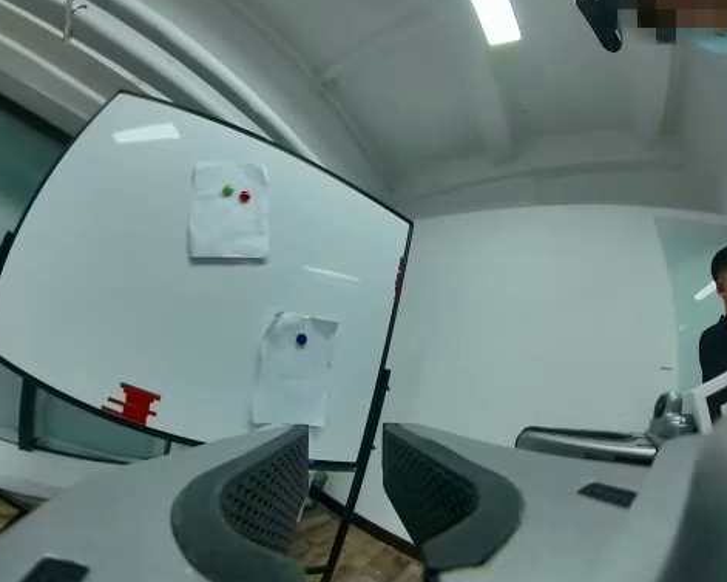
the surface at column 334, row 324 camera range (metres): 0.662
farther one between the surface at column 170, row 434 and the surface at column 209, row 147: surface at column 209, row 147
depth of the surface at column 412, row 317 (metres): 1.767
camera range to the surface at column 130, row 301 (metres): 0.397
the surface at column 145, row 236 depth value (metres): 0.437
the surface at column 392, row 360 depth value (metres): 1.700
